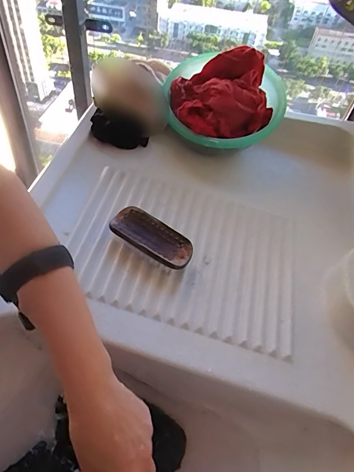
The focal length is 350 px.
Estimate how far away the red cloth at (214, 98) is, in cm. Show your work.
Opposite edges: (170, 108), (272, 108)
Real span ≈ 19.0 cm
Span in pixels = 272 − 170 = 102 px
Depth = focal length × real span / span in pixels = 350 × 19.0 / 102 = 65.2 cm
